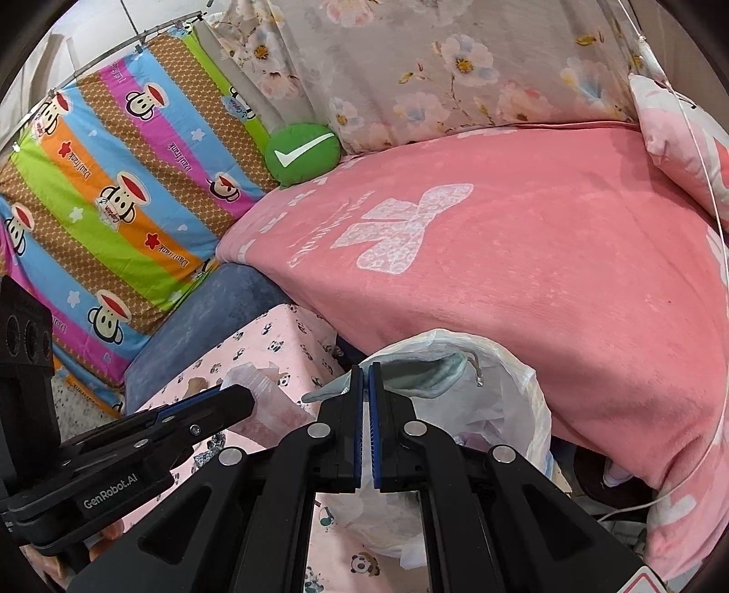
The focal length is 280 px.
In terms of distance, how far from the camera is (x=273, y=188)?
1.210 metres

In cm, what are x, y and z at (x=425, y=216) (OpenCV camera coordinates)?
(10.6, -16.3, 48.2)

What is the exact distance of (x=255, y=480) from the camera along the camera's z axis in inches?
2.51

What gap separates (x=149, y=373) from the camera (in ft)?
2.280

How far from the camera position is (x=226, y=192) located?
1037 mm

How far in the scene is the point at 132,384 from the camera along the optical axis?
71.9 cm

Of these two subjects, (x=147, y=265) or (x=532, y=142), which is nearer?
(x=532, y=142)

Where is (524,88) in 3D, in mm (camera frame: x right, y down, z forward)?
(419, -580, 488)

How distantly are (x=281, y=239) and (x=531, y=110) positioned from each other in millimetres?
799

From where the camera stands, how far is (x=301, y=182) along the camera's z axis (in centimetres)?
116.4

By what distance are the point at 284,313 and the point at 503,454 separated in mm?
535

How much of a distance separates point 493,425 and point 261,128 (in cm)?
141.7

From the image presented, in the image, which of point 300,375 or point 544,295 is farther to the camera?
point 300,375

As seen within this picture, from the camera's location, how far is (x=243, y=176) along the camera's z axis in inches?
42.55

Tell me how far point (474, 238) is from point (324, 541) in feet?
1.408

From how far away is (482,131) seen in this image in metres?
0.692

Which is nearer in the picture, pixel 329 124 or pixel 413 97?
pixel 413 97

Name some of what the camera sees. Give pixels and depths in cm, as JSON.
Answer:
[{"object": "lined bin", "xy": [515, 387], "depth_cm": 25.8}, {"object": "pale-green cloth", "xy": [428, 371], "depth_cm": 15.3}]
